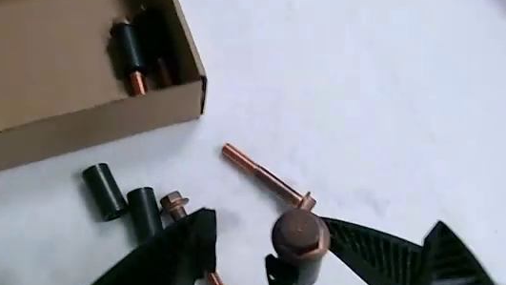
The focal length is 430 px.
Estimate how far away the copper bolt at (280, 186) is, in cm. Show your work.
Real size ≈ 7.3 cm
Opposite edges: (222, 151), (313, 206)
Size in the image = √((313 − 222)² + (206 − 151)²) = 106 px
Depth = focal length × real size ÷ size in the image = 430 × 7.3 ÷ 106 = 29.6 cm
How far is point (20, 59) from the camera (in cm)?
30.9
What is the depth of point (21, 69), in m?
0.31
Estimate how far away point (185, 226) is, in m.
0.12
